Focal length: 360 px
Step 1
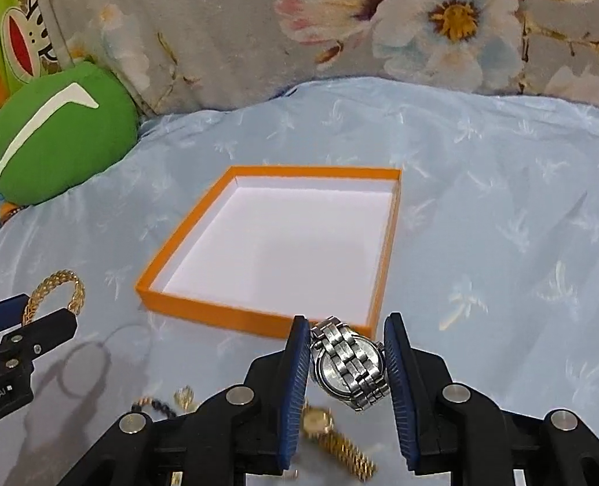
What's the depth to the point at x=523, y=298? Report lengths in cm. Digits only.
24.4
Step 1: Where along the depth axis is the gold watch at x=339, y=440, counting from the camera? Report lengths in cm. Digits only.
19.2
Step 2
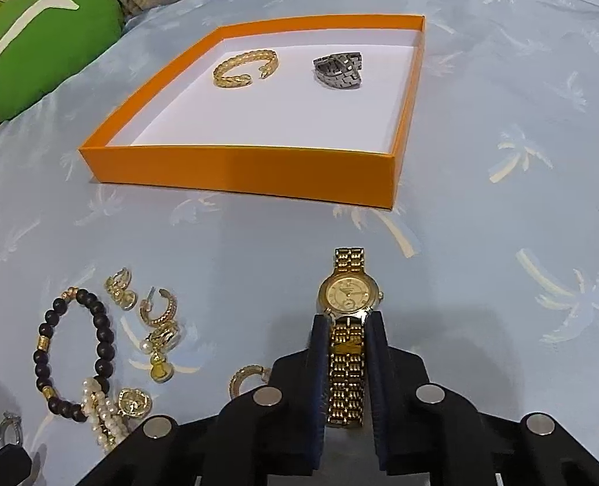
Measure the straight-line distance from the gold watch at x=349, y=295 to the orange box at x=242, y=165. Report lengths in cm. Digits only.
8.1
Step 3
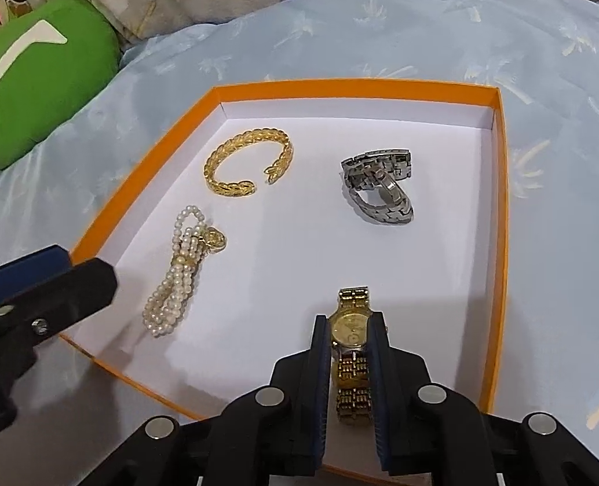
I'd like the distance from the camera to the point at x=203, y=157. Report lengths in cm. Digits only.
24.9
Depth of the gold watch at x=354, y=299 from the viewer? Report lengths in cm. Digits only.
13.9
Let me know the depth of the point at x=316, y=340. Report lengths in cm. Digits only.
10.6
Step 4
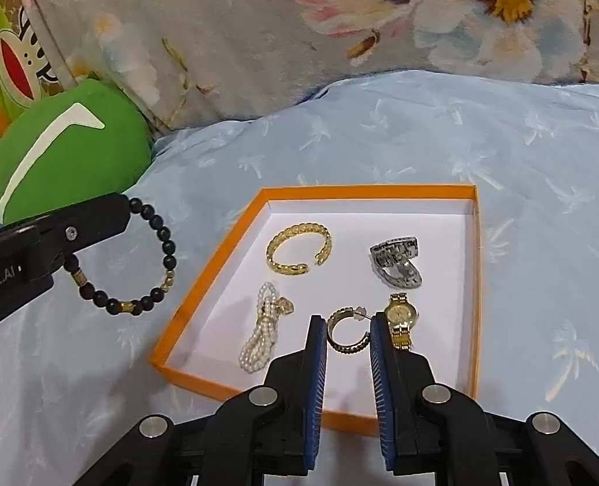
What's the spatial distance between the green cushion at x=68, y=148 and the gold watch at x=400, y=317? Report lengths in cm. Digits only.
59.1
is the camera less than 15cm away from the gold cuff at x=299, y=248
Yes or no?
no
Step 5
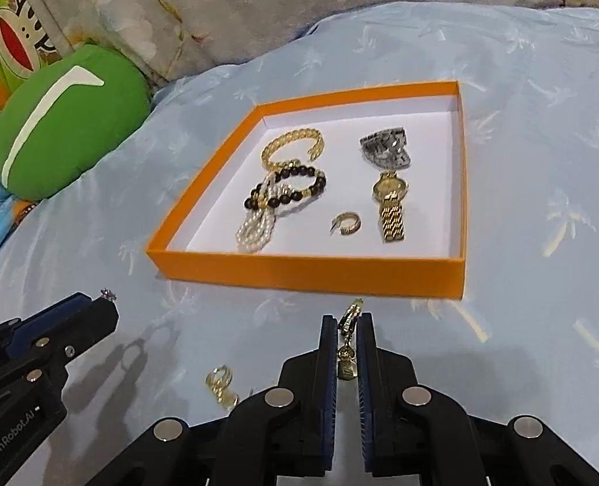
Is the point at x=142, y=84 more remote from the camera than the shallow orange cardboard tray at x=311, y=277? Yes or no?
yes
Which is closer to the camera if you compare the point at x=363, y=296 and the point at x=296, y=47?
point at x=363, y=296
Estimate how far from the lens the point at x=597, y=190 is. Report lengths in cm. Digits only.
17.5
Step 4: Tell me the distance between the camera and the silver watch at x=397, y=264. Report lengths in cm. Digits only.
26.2
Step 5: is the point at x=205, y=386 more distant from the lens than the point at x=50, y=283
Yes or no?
no
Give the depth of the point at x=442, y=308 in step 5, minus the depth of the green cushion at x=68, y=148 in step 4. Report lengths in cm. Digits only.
-34.6
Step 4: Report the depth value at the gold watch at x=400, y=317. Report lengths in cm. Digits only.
22.7
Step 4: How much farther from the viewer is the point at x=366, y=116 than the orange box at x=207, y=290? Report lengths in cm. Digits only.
11.8
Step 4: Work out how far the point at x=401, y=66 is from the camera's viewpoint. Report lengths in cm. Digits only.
42.0
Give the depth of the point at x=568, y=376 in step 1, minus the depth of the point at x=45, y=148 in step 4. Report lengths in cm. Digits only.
-31.6
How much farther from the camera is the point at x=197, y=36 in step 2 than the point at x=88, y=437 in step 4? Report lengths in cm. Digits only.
15.1
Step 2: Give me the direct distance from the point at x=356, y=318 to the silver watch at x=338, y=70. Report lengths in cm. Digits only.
19.8
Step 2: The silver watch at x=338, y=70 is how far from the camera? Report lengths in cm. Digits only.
24.6
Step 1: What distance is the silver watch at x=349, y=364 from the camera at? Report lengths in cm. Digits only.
12.1
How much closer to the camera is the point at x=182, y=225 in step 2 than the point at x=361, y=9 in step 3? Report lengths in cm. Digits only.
9.8
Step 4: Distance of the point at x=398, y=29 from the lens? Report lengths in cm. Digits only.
37.7
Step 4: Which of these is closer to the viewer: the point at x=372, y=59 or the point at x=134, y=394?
point at x=134, y=394
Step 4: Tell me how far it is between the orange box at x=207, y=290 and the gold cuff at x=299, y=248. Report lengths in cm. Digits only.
8.9
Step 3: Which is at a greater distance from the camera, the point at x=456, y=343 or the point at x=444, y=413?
point at x=456, y=343
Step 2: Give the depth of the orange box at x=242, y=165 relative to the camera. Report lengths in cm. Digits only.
16.8
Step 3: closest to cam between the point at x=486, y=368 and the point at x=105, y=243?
point at x=486, y=368
